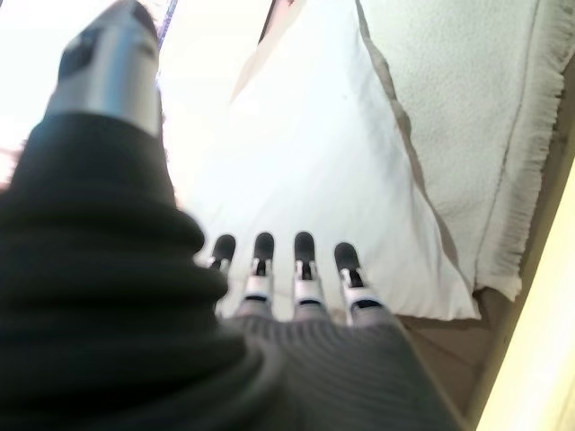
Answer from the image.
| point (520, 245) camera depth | 439 millimetres |
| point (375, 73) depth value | 547 millimetres |
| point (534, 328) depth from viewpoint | 449 millimetres |
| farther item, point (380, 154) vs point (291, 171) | point (291, 171) |
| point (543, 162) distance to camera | 446 millimetres |
